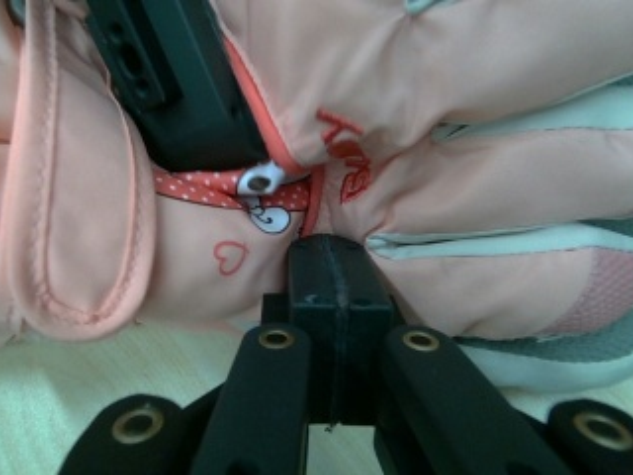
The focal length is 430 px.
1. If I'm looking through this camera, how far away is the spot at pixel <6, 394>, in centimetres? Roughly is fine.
11 centimetres
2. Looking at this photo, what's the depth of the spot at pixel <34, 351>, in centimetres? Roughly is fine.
12 centimetres
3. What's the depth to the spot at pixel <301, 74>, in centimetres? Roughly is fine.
9 centimetres
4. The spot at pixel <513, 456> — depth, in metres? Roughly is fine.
0.05 metres
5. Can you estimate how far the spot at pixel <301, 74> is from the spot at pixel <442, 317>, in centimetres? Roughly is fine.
6 centimetres
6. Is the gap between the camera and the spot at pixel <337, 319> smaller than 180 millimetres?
yep
